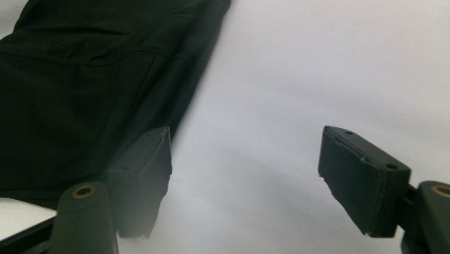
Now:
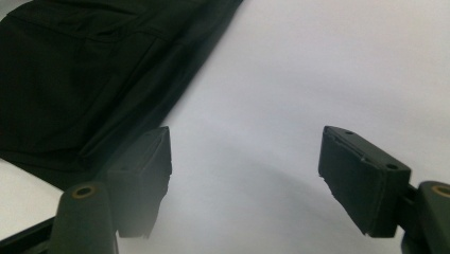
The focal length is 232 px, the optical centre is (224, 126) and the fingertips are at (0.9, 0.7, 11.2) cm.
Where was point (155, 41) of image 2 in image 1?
[155, 59]
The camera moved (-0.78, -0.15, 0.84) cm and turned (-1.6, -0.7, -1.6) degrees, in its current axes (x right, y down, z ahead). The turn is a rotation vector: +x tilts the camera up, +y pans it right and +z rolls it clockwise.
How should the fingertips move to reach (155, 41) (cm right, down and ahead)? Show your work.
Match in image 1: (155, 59)
Lens distortion: small
With the camera's turn undone = (155, 59) rotated by (1.6, 0.7, 1.6) degrees = (159, 50)
Disparity in y = 50 - 41 = 9 px, too small to triangulate
Depth ≈ 20.3 cm
Right of the camera = (x - centre x) * depth / focal length = (155 - 224) * 20.3 / 232 = -6.0 cm
Down from the camera = (y - centre y) * depth / focal length = (41 - 126) * 20.3 / 232 = -7.4 cm
Offset = (right, down, depth) - fingertips = (-6.0, -7.4, 20.3) - (0.9, 0.7, 11.2) = (-6.9, -8.1, 9.1) cm
Between the fingers? no
